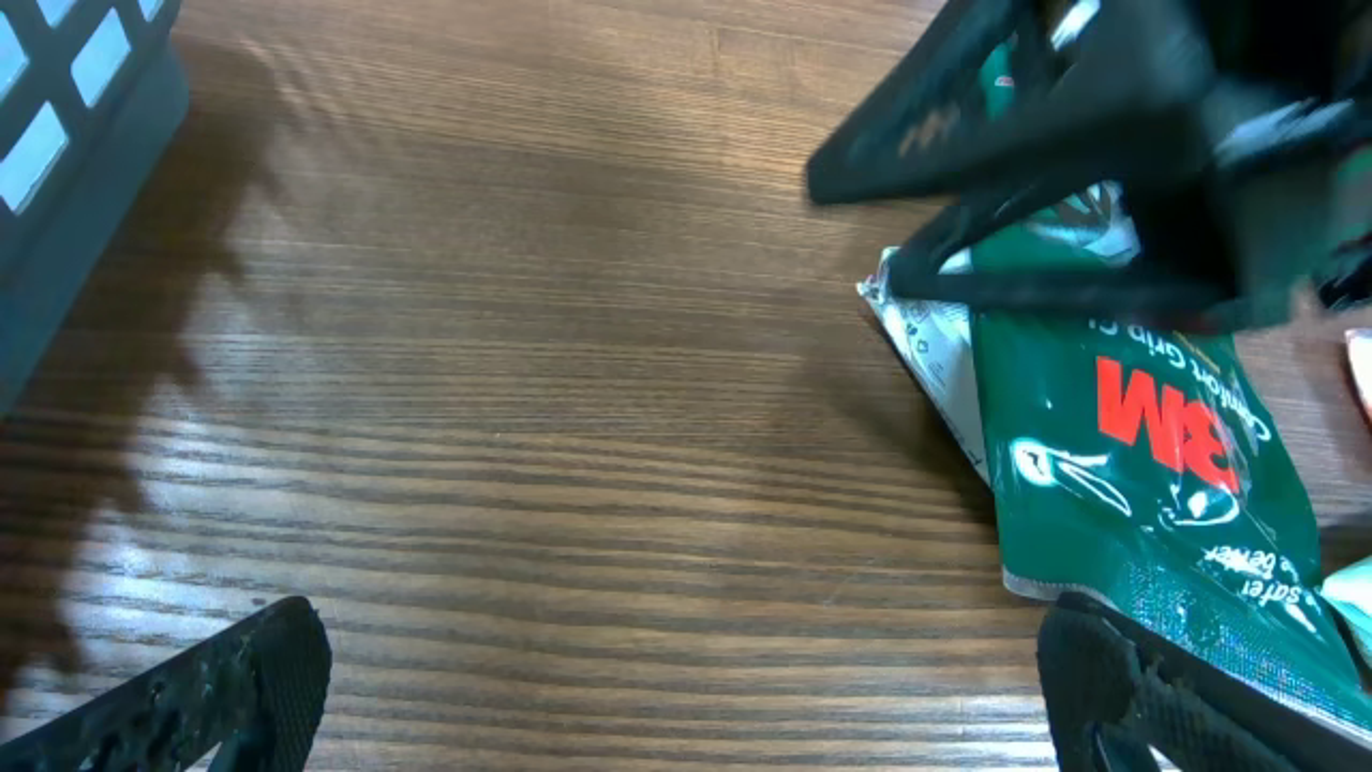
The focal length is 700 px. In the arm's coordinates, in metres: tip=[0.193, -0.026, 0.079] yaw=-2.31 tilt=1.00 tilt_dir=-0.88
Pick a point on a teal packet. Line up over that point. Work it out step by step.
Teal packet: pixel (1117, 436)
Going straight down, the gripper lands at: (600, 705)
Gap right in the image ≈ 0.146 m
Gap up in the image ≈ 0.075 m
Image right, in the arm's axes = (cos(yaw), sin(yaw)) = (cos(-2.31), sin(-2.31)) = (-0.674, -0.739)
Image up, in the arm's axes = (-sin(yaw), cos(yaw)) = (0.739, -0.674)
Move = gap right × image right + gap up × image up = 0.146 × (-0.674, -0.739) + 0.075 × (0.739, -0.674) = (-0.043, -0.158) m
Target = tip + move = (0.193, -0.026) + (-0.043, -0.158) = (0.150, -0.184) m
Distance to move = √((-0.043)² + (-0.158)²) = 0.164 m
Lined up before the move (within 0.02 m)? 0.164 ≥ 0.02, so no
